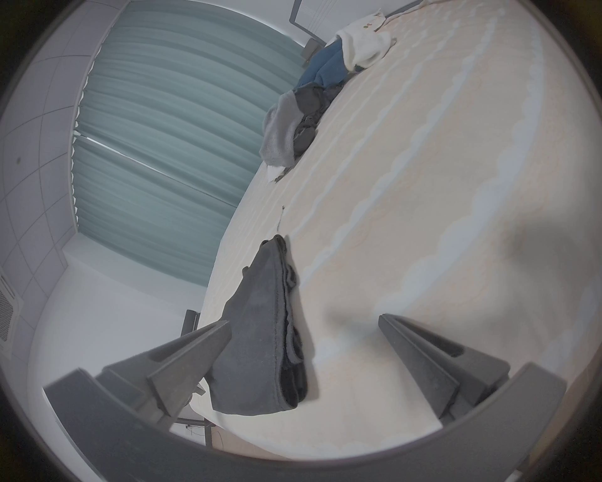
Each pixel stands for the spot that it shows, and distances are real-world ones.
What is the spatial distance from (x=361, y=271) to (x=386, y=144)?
123 millimetres

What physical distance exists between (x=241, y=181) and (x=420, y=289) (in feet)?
5.745

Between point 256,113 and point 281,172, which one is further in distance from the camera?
point 256,113

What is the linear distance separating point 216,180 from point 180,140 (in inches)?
21.83

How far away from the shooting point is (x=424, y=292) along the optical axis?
70 millimetres

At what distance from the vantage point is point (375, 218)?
0.117 m

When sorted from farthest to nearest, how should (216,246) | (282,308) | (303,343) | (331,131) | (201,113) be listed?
(216,246) → (201,113) → (331,131) → (282,308) → (303,343)

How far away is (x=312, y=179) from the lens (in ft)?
0.795

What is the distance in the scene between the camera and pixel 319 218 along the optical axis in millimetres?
184

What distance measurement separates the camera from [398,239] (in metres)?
0.095

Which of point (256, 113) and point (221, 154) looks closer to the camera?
point (256, 113)

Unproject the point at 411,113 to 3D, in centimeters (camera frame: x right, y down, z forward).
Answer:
(10.7, -12.4, 11.2)

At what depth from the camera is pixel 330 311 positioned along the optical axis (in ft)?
0.394

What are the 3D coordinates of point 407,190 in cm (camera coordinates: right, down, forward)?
(7.6, -3.6, 9.9)

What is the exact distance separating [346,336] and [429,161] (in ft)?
0.442

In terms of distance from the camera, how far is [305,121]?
1.083 ft

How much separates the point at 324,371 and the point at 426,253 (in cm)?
10.5

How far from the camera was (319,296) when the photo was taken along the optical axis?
0.137 metres

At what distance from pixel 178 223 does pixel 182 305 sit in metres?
1.243

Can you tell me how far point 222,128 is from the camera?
1212 mm

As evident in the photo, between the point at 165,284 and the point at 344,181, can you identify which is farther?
the point at 165,284

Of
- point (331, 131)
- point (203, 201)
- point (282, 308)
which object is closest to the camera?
point (282, 308)

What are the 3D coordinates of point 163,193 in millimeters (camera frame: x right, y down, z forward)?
(-1531, -529, 1432)
